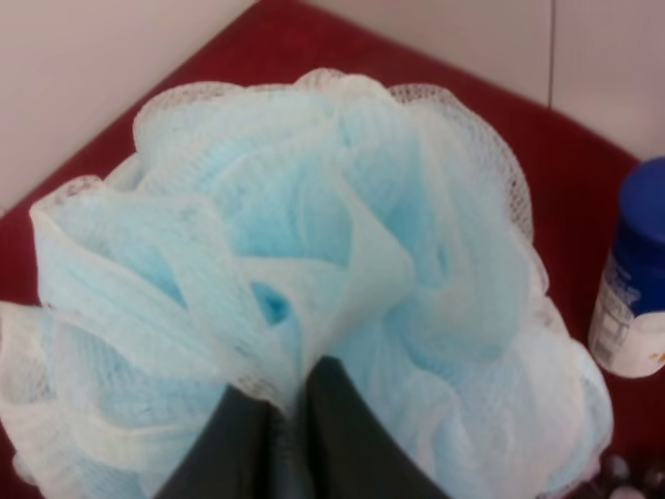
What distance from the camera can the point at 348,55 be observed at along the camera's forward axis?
634 millimetres

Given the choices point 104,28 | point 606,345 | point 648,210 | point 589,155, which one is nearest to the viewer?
point 648,210

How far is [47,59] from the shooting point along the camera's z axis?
0.622 m

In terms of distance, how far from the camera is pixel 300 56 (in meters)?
0.650

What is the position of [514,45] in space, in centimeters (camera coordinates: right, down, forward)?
(15.9, -19.6, 58.0)

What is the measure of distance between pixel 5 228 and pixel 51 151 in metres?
0.093

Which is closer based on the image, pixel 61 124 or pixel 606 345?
pixel 606 345

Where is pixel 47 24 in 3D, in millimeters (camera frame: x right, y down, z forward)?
(-273, -223, 603)

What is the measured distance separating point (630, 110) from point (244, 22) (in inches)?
16.01

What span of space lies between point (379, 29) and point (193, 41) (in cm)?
20.8

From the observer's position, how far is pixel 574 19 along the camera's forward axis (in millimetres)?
551

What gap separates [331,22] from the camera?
2.181 ft

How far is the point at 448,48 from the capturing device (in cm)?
61.1

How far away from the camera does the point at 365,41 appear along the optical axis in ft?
2.099

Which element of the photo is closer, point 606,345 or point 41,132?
point 606,345

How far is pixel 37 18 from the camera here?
1.947 feet

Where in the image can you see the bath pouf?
[312,228]

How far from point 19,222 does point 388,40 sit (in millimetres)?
402
